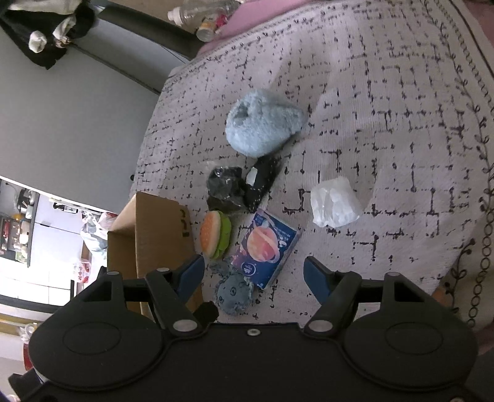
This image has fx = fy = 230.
> Can I get the width of the white wrap (cm)?
4.2
> Compare the tissue pack with the white wrap: which one is closer to the camera?
white wrap
> I need to know which is nearer the camera, the bedspread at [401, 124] or the burger.
bedspread
